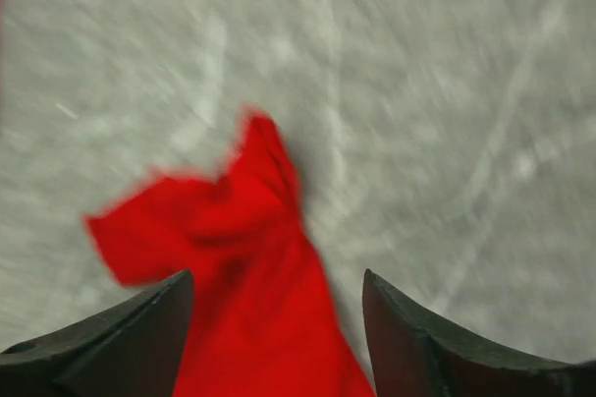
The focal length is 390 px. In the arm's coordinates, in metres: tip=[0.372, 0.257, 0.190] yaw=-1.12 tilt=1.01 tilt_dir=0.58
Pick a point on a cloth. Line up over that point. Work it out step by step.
Cloth: at (274, 393)
Going straight down, the gripper lands at: (327, 282)
Gap right in the picture ≈ -0.041 m
Gap up in the picture ≈ -0.086 m
Picture right, in the arm's axes = (cos(yaw), sin(yaw)) = (cos(-1.12), sin(-1.12)) = (0.436, -0.900)
Picture up, in the arm's axes = (-sin(yaw), cos(yaw)) = (0.900, 0.436)
Move = gap right * picture right + gap up * picture up = -0.041 * (0.436, -0.900) + (-0.086) * (0.900, 0.436) = (-0.095, -0.001) m
New position = tip + move = (0.372, 0.257) + (-0.095, -0.001) = (0.277, 0.256) m
Length of the move = sqrt((-0.095)^2 + (-0.001)^2) = 0.095 m
Already lined up (within 0.02 m)? 0.095 >= 0.02, so no
